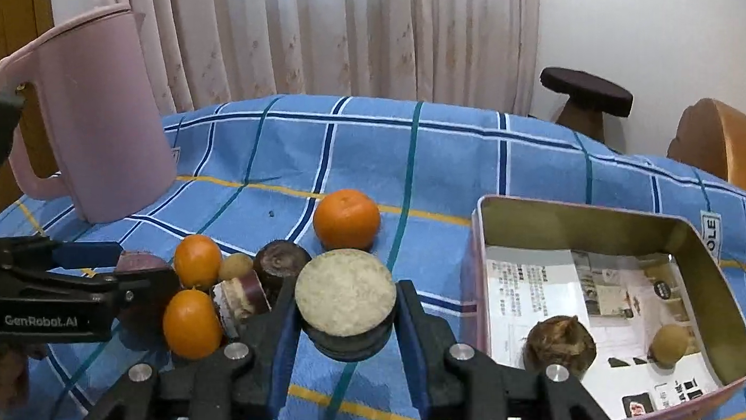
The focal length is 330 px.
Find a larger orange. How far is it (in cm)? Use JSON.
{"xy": [346, 221], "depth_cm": 21.8}
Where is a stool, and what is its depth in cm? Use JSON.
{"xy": [593, 96], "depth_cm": 132.4}
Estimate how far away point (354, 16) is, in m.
1.06
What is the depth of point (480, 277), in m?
0.15
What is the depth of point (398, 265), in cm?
21.7
